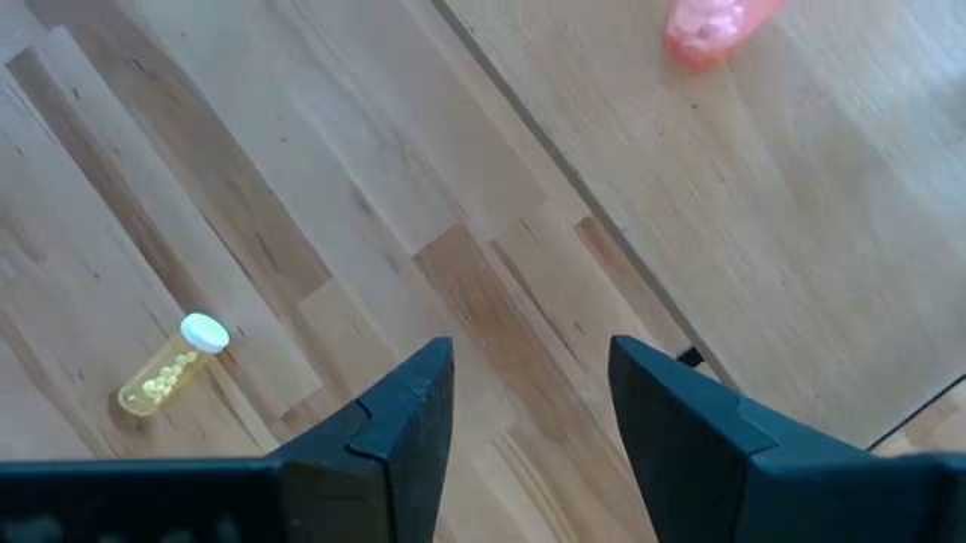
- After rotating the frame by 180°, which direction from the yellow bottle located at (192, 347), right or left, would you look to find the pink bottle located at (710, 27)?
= left
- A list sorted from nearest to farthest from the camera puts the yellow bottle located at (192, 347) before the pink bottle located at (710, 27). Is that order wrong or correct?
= wrong
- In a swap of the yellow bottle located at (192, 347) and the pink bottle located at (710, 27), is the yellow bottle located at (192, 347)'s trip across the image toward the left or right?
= right
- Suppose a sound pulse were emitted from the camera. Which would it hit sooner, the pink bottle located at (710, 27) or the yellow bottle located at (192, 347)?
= the pink bottle
